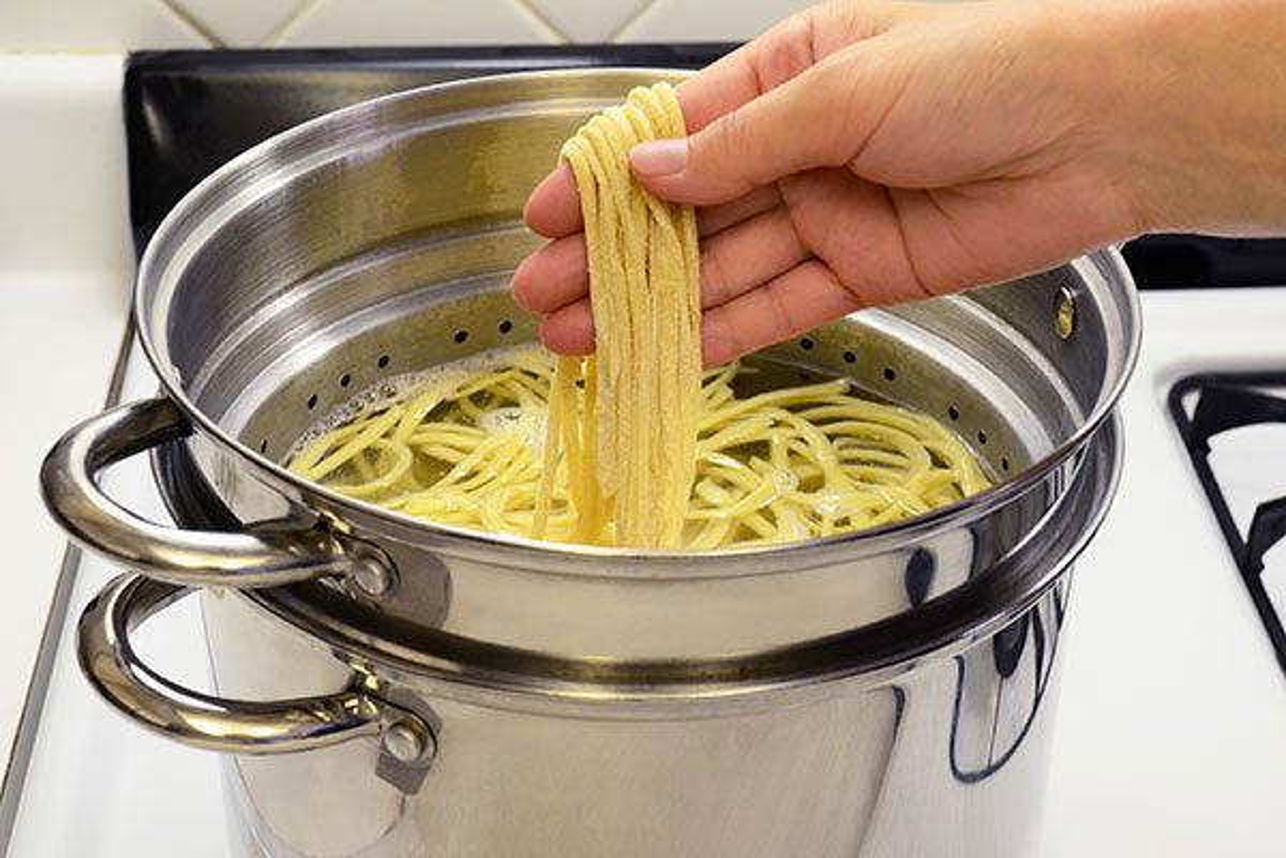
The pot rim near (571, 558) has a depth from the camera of 0.512 metres.
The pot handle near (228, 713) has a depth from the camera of 0.565 metres.
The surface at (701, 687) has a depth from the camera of 0.542 metres.
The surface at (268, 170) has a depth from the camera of 0.655 metres.
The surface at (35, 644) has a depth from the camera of 0.730 metres.
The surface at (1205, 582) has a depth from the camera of 0.770 metres.
